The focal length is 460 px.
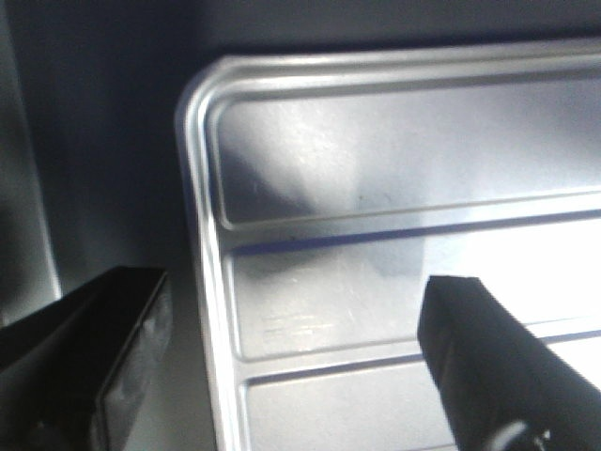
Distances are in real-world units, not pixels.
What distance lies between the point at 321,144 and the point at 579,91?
8.2 cm

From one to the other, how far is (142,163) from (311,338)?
0.08 meters

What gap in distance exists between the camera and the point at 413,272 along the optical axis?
5.92 inches

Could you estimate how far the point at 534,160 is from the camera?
0.15 m

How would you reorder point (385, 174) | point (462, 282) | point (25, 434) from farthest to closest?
point (385, 174) > point (462, 282) > point (25, 434)

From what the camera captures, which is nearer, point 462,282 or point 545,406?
point 545,406

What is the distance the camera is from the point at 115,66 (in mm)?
124

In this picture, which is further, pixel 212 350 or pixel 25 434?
pixel 212 350

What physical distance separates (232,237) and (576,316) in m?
0.12

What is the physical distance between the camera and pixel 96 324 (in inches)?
3.51

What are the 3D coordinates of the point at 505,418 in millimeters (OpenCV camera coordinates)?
(34, 34, 74)

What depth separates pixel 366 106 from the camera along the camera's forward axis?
0.441ft

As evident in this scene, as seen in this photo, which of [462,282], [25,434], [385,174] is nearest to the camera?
[25,434]

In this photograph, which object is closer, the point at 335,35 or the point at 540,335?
the point at 335,35

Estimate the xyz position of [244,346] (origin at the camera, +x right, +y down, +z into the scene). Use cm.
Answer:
(-1.4, 4.5, 14.9)

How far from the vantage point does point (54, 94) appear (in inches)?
4.87

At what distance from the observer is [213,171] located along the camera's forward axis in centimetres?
13.0

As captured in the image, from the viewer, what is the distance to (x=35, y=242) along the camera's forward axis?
0.427 feet

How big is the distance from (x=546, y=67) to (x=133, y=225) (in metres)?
0.13

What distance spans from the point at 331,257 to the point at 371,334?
0.03 metres

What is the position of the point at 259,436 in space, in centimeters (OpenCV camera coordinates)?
(-1.0, 7.8, 15.9)

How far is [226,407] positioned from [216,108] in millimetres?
95

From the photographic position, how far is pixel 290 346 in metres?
0.15
